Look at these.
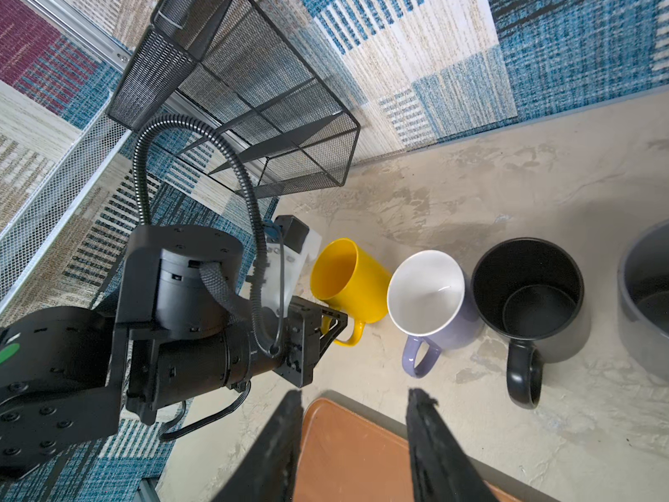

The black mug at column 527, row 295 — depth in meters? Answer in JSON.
{"value_m": 0.291}
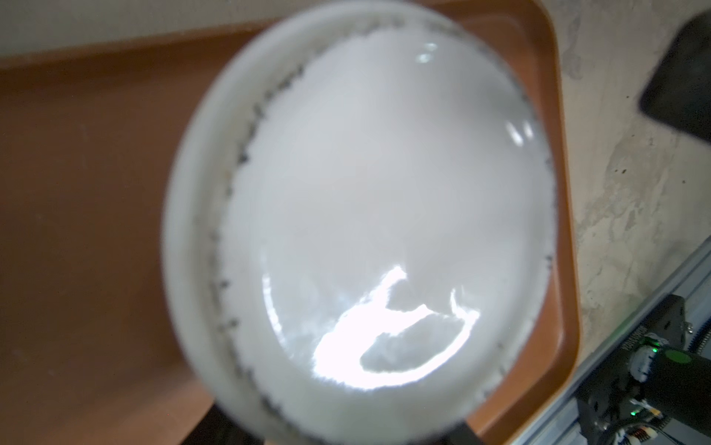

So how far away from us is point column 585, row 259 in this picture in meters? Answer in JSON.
{"value_m": 0.221}
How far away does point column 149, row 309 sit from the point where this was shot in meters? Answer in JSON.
{"value_m": 0.100}
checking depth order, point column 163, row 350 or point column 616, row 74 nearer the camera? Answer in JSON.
{"value": "point column 163, row 350"}
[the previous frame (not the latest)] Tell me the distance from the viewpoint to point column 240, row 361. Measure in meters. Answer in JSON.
{"value_m": 0.236}
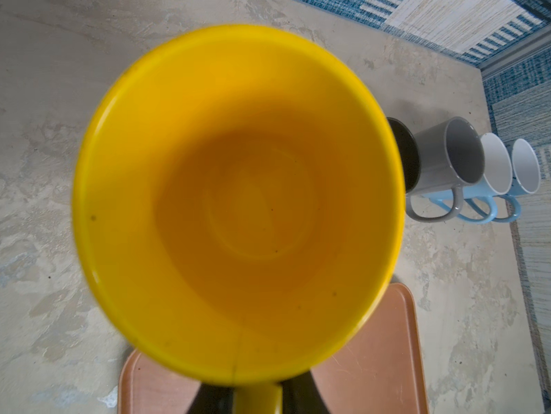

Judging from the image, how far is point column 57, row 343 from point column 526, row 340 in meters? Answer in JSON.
{"value_m": 0.779}
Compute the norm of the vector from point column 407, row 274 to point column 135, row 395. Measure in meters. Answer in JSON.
{"value_m": 0.383}
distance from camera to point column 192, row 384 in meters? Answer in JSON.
{"value_m": 0.233}
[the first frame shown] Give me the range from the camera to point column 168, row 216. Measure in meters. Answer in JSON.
{"value_m": 0.690}
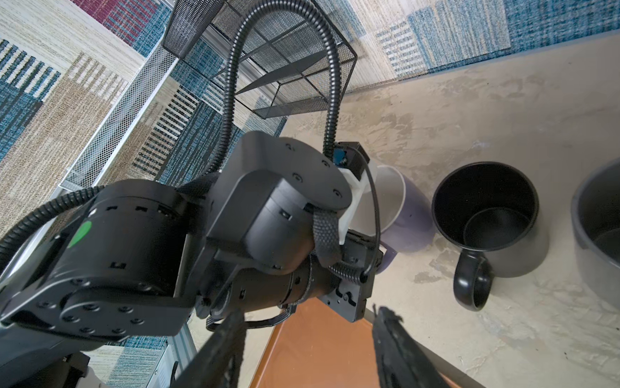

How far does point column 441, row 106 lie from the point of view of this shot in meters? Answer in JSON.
{"value_m": 0.399}
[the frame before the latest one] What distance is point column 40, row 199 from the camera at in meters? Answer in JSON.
{"value_m": 0.202}
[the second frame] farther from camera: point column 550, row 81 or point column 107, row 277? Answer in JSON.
{"value": "point column 550, row 81"}
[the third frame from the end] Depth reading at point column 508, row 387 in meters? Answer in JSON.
{"value_m": 0.190}
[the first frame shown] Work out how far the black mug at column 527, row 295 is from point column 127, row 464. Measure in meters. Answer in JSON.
{"value_m": 0.832}
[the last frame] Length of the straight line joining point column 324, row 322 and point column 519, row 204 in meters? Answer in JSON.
{"value_m": 0.296}
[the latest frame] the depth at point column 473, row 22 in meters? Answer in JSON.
{"value_m": 0.364}
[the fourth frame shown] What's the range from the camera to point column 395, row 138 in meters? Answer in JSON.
{"value_m": 0.441}
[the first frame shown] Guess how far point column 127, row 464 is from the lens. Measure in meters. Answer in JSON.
{"value_m": 0.644}
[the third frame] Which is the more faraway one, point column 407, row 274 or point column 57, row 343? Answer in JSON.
{"value": "point column 407, row 274"}
